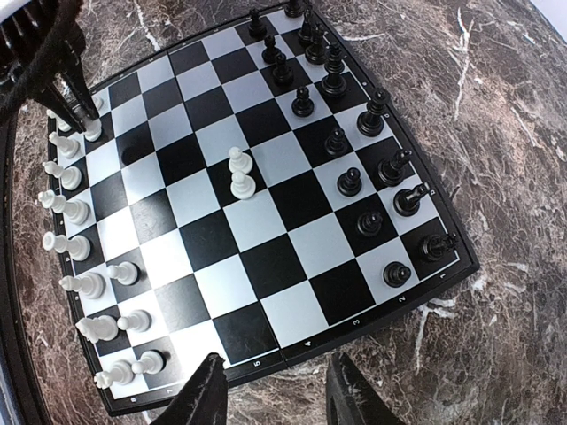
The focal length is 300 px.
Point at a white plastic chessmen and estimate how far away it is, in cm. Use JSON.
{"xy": [243, 186], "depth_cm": 18.9}
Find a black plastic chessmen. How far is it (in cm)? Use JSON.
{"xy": [370, 123], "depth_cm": 18.9}
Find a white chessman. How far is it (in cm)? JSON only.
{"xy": [77, 245], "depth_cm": 18.7}
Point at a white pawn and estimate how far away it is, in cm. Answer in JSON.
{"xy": [69, 176], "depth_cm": 20.3}
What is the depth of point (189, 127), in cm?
21.3
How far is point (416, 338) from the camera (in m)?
0.178
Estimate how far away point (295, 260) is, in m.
0.183
